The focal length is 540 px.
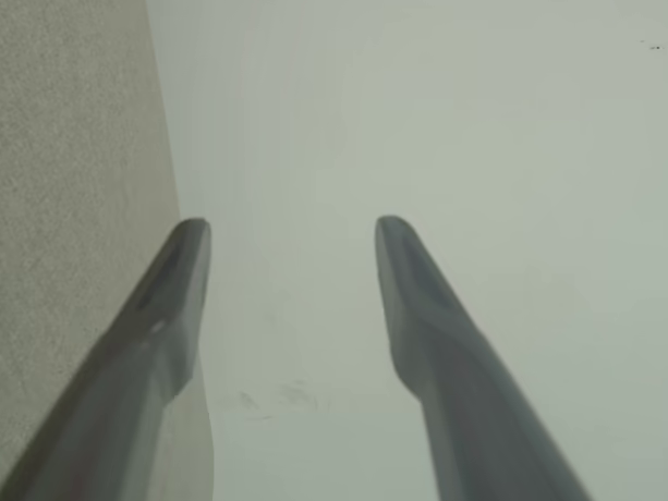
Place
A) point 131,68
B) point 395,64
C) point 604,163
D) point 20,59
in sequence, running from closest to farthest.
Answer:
point 20,59, point 131,68, point 395,64, point 604,163

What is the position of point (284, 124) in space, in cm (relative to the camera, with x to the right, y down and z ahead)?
(-5.9, -14.9, 62.3)

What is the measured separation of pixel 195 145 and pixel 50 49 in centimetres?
42.1

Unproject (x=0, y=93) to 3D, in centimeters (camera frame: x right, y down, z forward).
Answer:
(-12.5, -5.9, 18.9)

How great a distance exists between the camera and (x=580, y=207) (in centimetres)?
70.2

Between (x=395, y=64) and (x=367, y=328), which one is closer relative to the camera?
(x=395, y=64)

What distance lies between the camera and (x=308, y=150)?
645mm

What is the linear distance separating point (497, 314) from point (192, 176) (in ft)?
1.60

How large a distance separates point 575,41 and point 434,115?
16.8cm

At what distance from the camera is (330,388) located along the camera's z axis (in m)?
0.94

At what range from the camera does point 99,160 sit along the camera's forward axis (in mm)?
279

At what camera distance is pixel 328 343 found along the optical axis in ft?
2.85

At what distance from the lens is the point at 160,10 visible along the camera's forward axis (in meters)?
0.53

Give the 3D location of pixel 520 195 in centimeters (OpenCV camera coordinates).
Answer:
(23.7, -7.1, 69.0)

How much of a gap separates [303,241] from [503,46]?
0.35m

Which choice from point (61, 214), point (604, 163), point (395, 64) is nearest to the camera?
point (61, 214)

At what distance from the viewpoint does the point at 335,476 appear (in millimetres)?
1114

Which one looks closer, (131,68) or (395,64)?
(131,68)

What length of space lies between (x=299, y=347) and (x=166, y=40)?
20.27 inches

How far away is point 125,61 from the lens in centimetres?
30.7

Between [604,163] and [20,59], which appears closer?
[20,59]

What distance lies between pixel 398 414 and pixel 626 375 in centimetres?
38.2

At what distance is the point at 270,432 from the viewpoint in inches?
40.31
